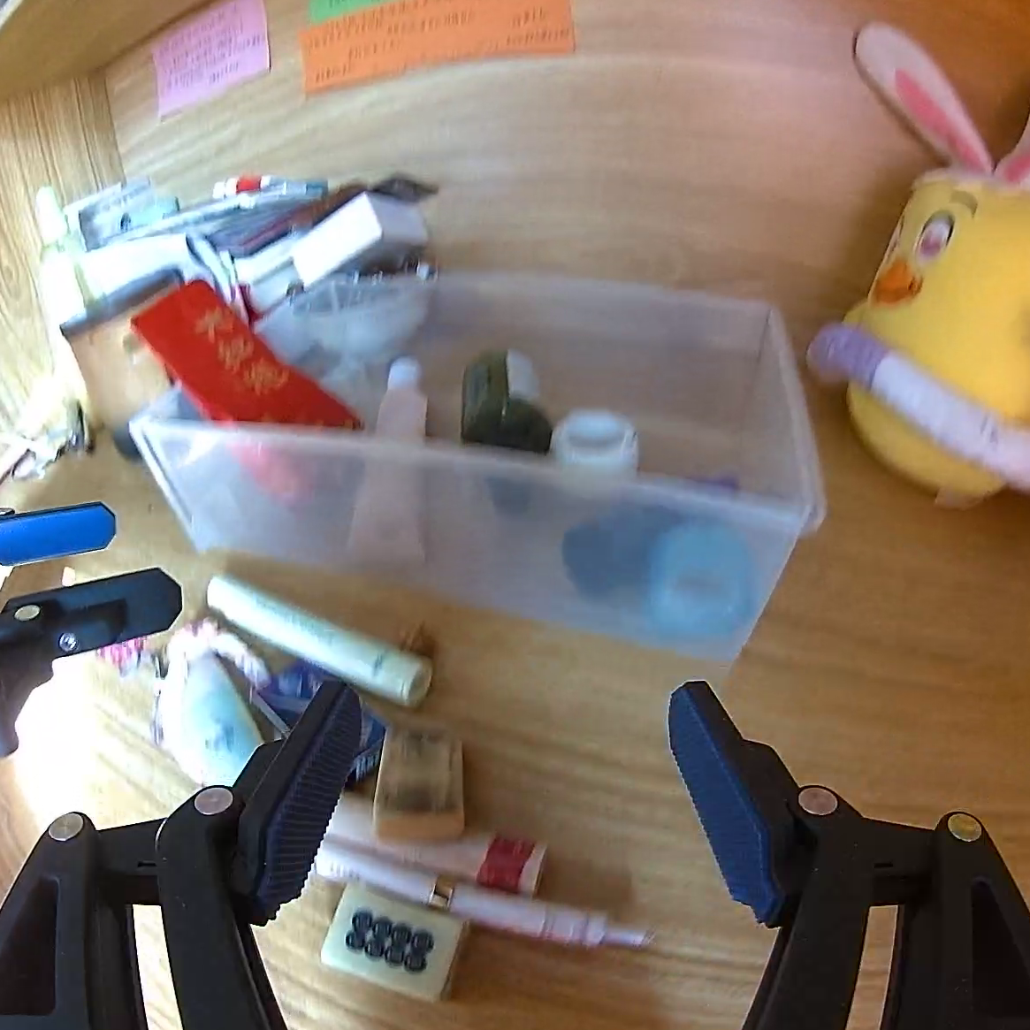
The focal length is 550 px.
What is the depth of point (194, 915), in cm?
4.7
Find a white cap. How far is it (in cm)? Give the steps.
Position in the image: (598, 442)
Edge pixels: (554, 436), (638, 444)
Size in the image = sqrt((638 - 554)**2 + (444 - 436)**2) = 84 px
Actual size ~ 3.6 cm
Distance = focal length * actual size / size in the image = 550 * 3.6 / 84 = 23.6 cm
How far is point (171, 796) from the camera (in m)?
0.154
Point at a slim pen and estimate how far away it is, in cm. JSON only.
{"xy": [540, 919], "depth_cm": 11.6}
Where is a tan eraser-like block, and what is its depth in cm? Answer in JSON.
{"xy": [421, 782], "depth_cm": 13.8}
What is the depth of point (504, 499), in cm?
15.7
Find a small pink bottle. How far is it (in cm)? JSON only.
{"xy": [403, 402], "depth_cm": 28.0}
